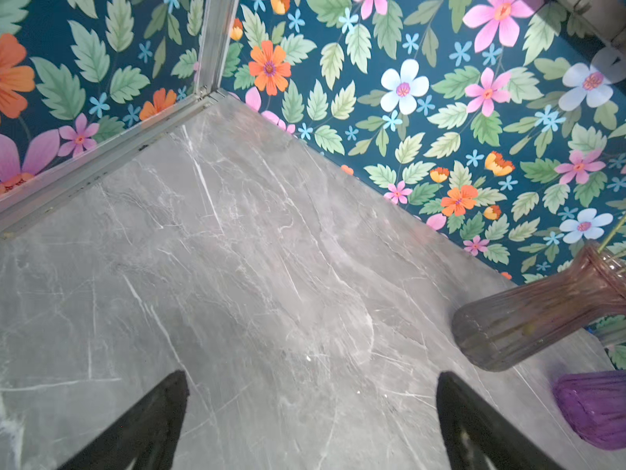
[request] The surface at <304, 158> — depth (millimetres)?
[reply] 533
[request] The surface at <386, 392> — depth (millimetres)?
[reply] 317
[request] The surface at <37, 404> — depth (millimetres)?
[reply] 189
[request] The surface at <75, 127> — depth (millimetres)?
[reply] 333
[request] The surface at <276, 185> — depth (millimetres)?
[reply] 446
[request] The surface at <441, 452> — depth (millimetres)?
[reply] 305
